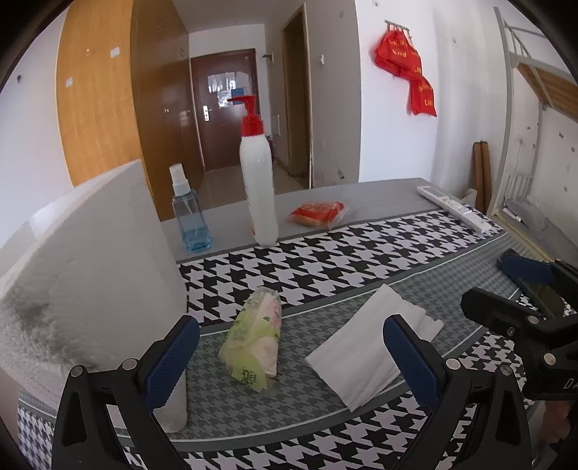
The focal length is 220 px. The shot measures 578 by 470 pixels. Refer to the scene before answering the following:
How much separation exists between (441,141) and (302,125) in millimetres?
1640

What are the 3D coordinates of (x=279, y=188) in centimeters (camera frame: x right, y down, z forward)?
(-13.0, -72.1, 247.9)

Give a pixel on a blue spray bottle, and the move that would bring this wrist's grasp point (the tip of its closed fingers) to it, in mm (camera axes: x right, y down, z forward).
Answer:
(188, 217), offset (-139, -81, 147)

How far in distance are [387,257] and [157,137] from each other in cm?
162.3

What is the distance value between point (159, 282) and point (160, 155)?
154.3 cm

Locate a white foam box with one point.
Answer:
(87, 268)

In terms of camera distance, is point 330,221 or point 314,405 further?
point 330,221

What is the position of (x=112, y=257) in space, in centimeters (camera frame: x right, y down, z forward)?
(-10.2, 0.3, 9.7)

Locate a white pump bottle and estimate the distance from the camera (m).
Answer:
[258, 181], 0.251 m

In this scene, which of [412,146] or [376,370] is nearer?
[376,370]

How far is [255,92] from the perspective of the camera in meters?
2.837

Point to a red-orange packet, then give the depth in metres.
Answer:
[318, 213], 0.329 metres

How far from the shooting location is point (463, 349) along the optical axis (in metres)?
0.152

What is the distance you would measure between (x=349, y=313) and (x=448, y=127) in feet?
6.107

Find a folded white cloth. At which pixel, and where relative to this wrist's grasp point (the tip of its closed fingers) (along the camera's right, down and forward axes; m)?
[372,347], offset (0.068, 0.044, 0.032)

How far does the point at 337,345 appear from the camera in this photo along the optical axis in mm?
165

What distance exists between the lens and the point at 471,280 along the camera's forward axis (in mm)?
220

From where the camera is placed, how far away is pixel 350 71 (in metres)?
0.976

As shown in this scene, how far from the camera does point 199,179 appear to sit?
2.774m

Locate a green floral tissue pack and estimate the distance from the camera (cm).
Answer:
[255, 344], 15.3 cm

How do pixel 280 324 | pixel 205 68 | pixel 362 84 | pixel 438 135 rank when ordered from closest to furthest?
pixel 280 324, pixel 362 84, pixel 438 135, pixel 205 68

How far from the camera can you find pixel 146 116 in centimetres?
96.9

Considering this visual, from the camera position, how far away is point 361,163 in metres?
1.252
